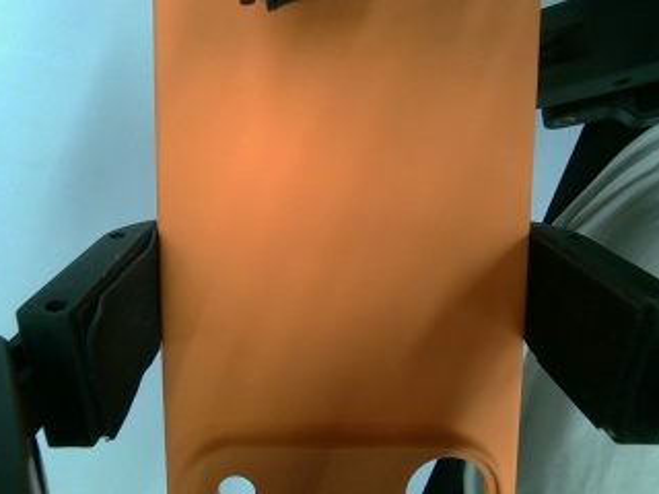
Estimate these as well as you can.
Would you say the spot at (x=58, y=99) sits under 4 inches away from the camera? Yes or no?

no

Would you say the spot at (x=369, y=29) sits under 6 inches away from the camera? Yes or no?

yes

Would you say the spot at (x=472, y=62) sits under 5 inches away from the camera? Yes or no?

yes

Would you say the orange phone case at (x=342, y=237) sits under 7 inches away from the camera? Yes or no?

yes

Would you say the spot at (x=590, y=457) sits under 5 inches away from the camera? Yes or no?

no

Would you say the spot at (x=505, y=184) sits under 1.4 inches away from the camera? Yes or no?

no

